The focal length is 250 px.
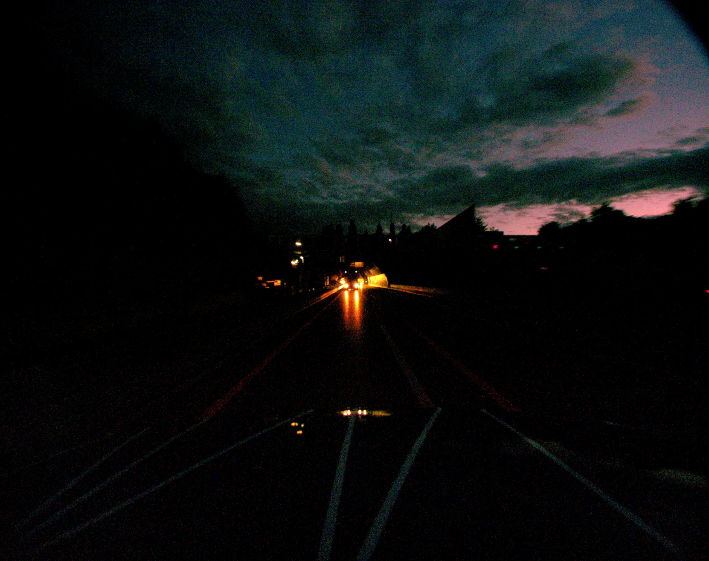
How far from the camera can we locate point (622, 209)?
46.9 metres

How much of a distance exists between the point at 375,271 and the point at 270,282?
48175mm

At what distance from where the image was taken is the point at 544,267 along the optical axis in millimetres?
15133

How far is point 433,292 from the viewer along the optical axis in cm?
2012

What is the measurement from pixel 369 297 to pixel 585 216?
52020 millimetres

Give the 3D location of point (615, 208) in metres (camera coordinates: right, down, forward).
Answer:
(48.42, -13.97, 46.46)

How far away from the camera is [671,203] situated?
36170 mm

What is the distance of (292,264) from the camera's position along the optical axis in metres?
47.5

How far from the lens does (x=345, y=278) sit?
4529 centimetres

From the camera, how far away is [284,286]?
27.0m

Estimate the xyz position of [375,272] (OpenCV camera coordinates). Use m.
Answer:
(5.33, -3.09, 68.58)

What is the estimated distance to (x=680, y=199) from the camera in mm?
38806

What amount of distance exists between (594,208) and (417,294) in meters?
48.8

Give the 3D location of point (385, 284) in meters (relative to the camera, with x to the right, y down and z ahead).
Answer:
(6.17, 0.28, 52.02)

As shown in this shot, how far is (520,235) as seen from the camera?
40.0m
